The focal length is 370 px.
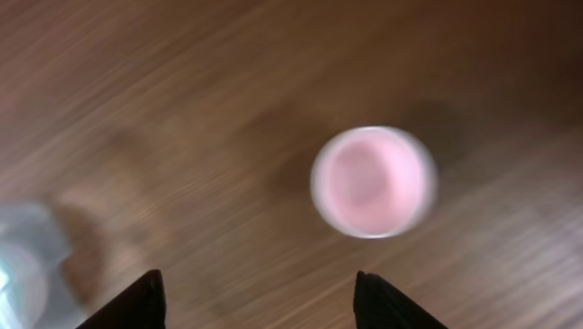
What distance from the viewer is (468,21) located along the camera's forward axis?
33.9cm

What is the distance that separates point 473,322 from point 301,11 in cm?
32.5

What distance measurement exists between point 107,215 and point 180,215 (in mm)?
74

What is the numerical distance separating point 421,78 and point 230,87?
17.8 centimetres

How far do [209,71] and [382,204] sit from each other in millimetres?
200

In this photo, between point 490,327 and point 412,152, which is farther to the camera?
point 490,327

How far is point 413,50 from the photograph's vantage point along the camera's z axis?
1.115ft

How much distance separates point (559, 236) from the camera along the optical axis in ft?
1.10

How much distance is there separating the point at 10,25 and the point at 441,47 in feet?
1.40

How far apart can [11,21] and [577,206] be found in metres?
0.57

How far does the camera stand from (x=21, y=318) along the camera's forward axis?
0.33m

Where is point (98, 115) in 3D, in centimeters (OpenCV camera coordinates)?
(-19.1, -4.8, 34.8)

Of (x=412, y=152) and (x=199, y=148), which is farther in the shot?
(x=199, y=148)

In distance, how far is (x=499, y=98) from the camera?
0.34m

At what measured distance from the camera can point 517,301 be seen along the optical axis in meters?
0.34

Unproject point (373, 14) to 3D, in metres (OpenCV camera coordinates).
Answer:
(0.076, -0.140, 0.341)

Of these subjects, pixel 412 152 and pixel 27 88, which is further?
pixel 27 88

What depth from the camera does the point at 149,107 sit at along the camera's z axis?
13.66 inches

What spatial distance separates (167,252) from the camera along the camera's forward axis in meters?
0.35

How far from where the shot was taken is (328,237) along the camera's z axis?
1.123 feet

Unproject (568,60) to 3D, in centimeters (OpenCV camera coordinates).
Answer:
(24.7, -9.3, 33.6)
